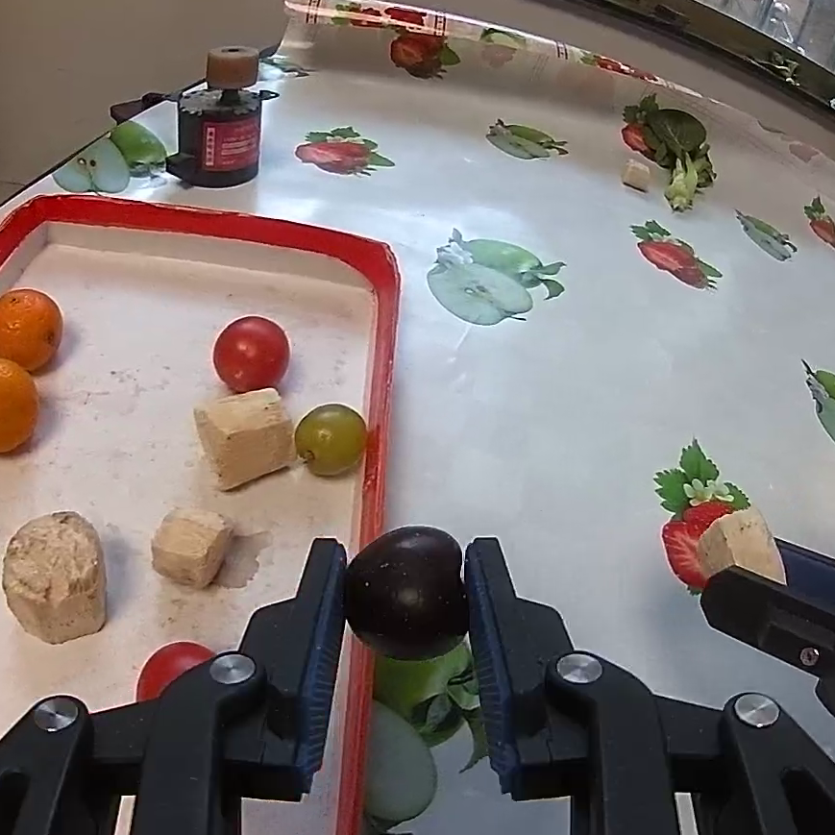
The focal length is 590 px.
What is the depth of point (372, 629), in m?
0.109
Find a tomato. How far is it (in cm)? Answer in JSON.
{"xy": [251, 353], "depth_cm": 22.5}
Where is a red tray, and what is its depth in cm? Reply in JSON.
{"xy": [382, 370], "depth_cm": 23.5}
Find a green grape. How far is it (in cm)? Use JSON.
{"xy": [330, 439], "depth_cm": 21.1}
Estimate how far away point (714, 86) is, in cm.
109.8
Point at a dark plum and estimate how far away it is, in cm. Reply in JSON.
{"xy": [406, 588], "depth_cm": 10.7}
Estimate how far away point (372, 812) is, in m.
0.145
